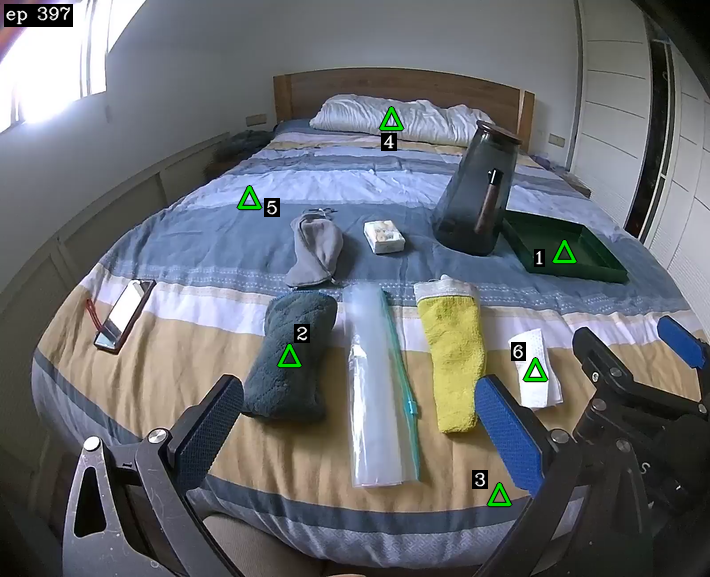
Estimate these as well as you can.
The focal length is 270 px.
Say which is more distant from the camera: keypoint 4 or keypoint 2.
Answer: Keypoint 4.
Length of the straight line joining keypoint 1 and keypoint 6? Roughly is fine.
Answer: Roughly 0.41 m in a straight line.
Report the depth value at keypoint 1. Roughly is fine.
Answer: About 0.49 m from the camera.
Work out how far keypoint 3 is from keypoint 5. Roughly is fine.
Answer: Just about 0.81 m.
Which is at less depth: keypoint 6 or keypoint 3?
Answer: Pretty sure it's keypoint 3.
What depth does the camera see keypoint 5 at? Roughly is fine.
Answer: 0.68 m.
